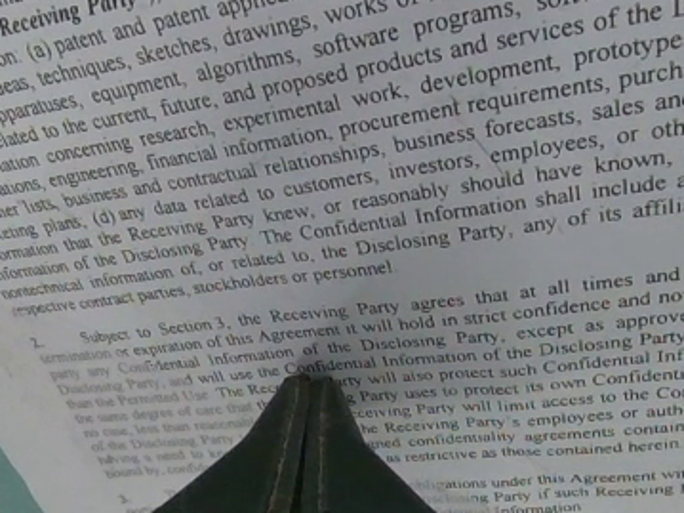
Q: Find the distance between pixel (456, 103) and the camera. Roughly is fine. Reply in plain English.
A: The camera is separated from pixel (456, 103) by 11 centimetres.
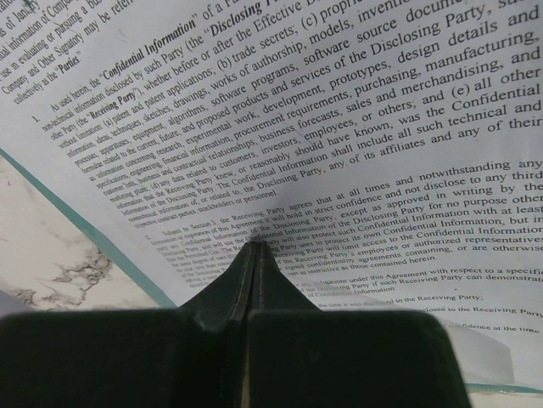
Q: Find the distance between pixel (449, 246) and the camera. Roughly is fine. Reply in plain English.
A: The camera is separated from pixel (449, 246) by 12 centimetres.
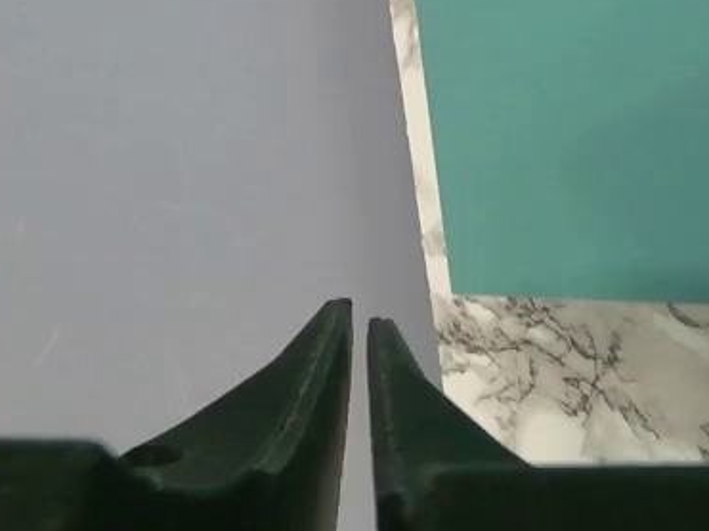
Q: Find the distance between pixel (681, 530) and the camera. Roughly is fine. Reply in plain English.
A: The camera is separated from pixel (681, 530) by 3 centimetres.
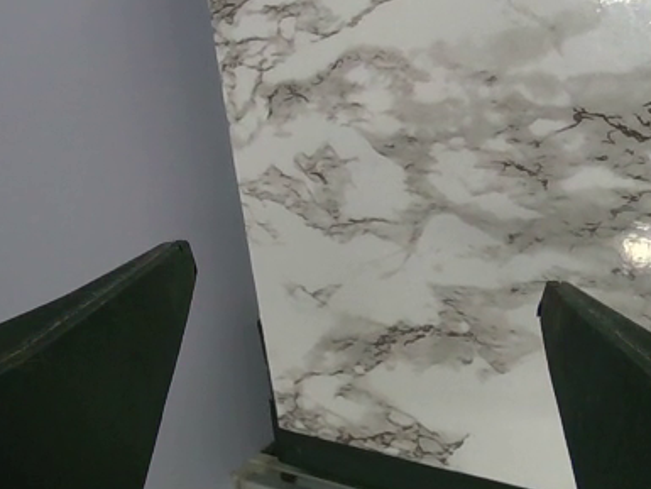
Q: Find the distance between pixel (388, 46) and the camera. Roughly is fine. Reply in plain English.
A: The camera is separated from pixel (388, 46) by 27 centimetres.
